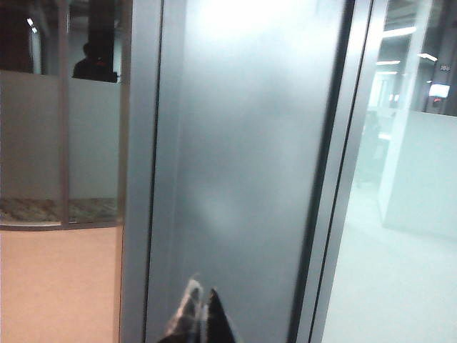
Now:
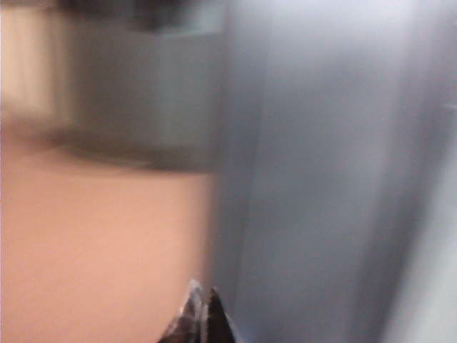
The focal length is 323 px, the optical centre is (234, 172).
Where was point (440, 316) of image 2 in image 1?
out of view
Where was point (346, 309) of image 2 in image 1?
out of view
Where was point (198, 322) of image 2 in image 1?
on the gripper
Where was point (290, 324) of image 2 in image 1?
out of view
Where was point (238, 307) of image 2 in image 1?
out of view
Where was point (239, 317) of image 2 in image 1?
out of view
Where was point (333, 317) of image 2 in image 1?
out of view
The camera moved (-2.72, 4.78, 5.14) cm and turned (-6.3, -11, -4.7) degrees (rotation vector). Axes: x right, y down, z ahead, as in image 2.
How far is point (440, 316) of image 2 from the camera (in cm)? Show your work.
Match in image 1: out of view, so can't triangulate
Depth by eye: about 46.9 cm
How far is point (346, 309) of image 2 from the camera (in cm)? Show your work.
Match in image 1: out of view, so can't triangulate
Depth by eye: about 45.3 cm
